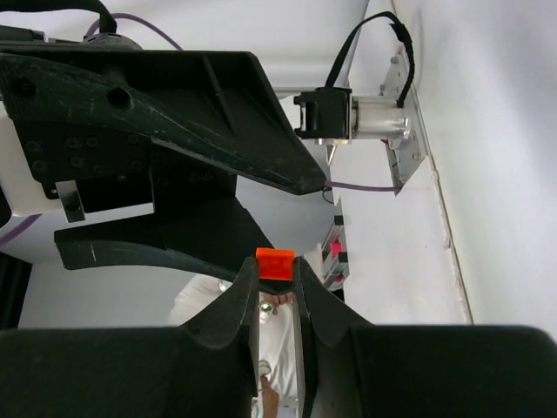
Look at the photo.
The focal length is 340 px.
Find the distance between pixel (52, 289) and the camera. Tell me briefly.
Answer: The depth is 230.4 cm.
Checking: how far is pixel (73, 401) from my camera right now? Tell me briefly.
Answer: 3.0 cm from the camera.
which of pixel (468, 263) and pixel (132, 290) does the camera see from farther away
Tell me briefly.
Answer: Pixel (132, 290) is the more distant one.
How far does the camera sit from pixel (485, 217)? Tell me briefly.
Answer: Roughly 34.7 cm from the viewpoint.
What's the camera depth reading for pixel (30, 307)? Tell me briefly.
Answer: Roughly 226.5 cm.
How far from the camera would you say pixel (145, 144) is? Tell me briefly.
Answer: About 17.1 cm.
